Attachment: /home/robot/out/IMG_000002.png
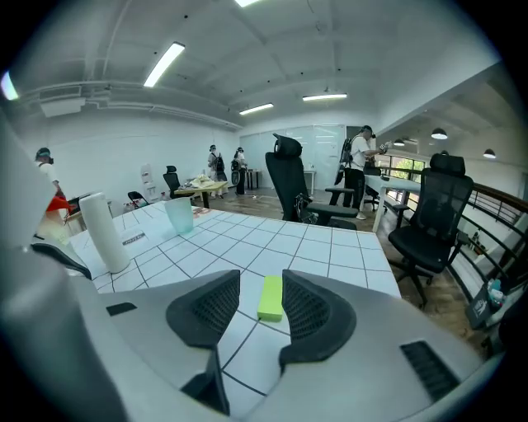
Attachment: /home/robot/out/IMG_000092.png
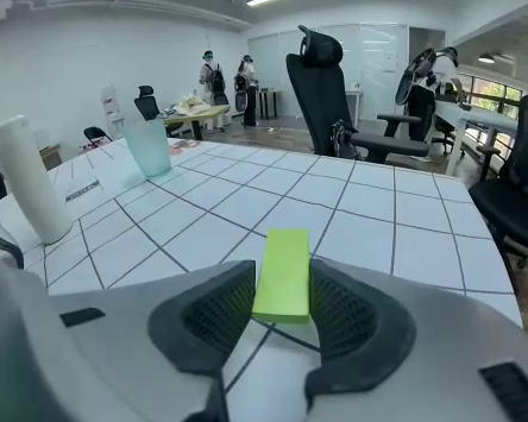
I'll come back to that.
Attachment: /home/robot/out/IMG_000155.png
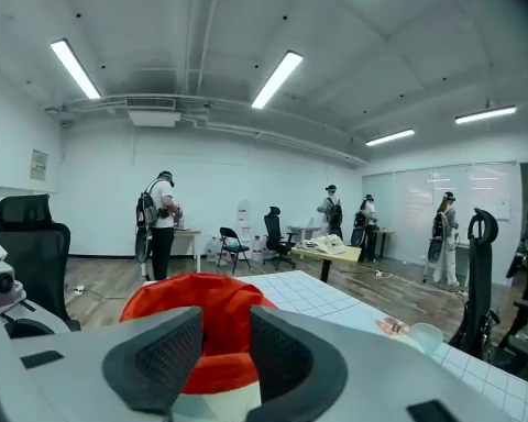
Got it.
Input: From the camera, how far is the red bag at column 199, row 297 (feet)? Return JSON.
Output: {"result_ft": 0.7}
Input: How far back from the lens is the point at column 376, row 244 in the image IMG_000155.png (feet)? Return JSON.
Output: {"result_ft": 14.4}
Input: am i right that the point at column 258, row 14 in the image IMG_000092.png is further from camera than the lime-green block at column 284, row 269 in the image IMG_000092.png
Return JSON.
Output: {"result": true}
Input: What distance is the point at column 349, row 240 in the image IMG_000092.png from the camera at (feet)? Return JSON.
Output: {"result_ft": 0.5}
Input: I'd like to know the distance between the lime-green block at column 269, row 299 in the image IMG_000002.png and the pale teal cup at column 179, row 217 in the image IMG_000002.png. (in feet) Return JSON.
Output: {"result_ft": 1.0}
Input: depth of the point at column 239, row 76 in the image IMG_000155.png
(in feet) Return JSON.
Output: {"result_ft": 8.8}
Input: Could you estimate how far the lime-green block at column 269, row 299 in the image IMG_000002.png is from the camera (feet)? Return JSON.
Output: {"result_ft": 0.5}
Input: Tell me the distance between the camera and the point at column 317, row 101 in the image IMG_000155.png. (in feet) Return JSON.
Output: {"result_ft": 12.2}
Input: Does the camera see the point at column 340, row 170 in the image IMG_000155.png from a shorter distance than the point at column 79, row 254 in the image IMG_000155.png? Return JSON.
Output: {"result": false}
